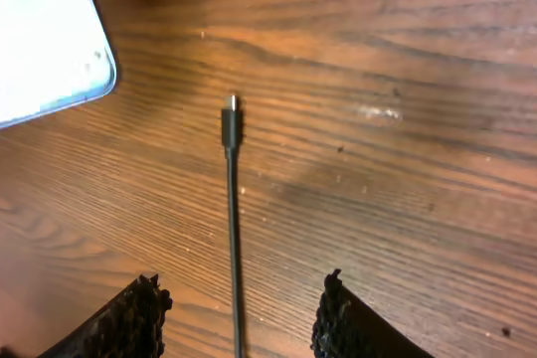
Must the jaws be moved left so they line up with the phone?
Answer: yes
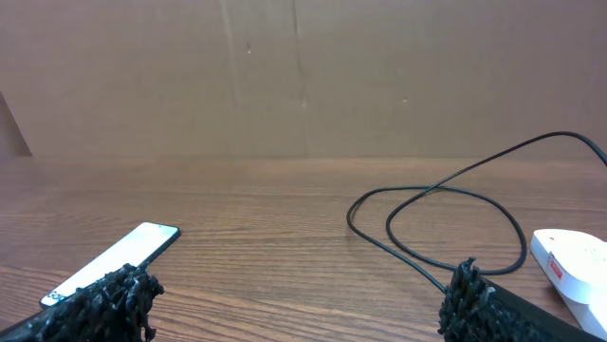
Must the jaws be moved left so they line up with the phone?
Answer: yes
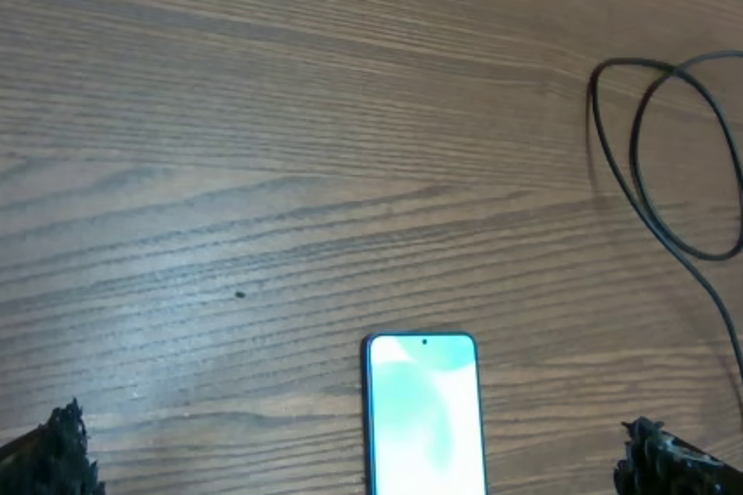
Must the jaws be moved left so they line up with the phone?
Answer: no
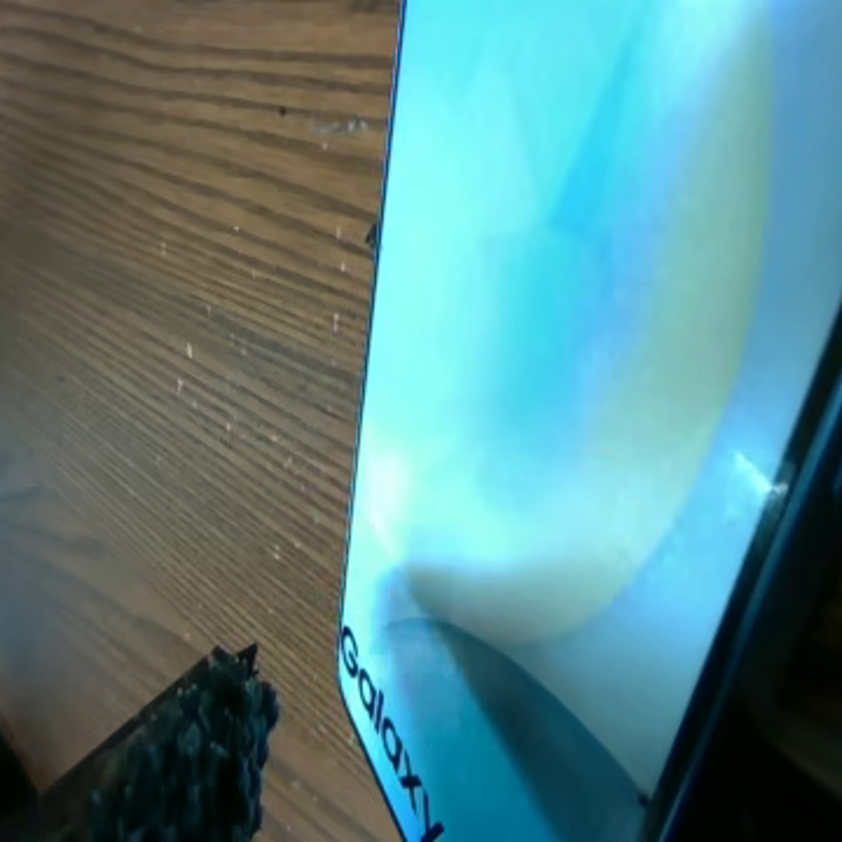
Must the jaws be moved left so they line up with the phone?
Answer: no
